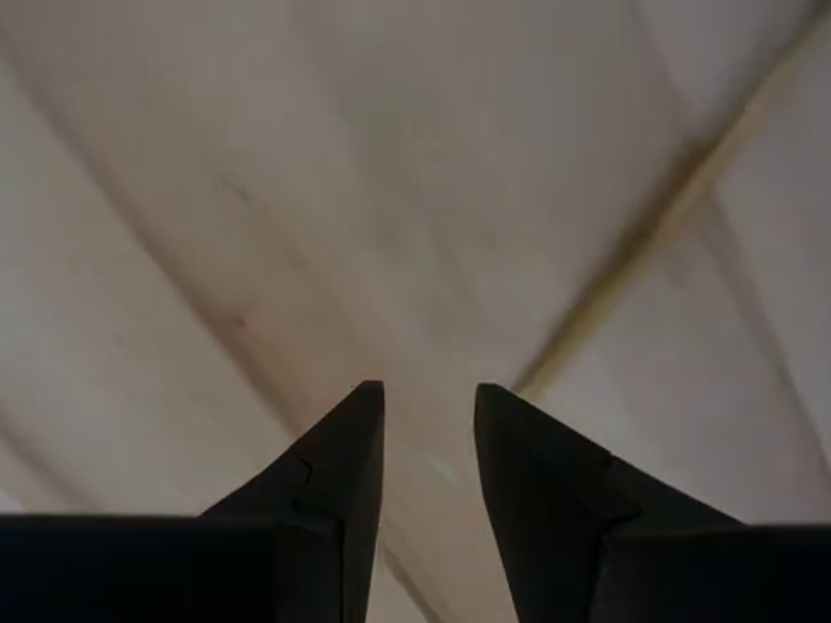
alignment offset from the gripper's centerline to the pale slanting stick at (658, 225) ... right 63 millimeters; up 27 millimeters
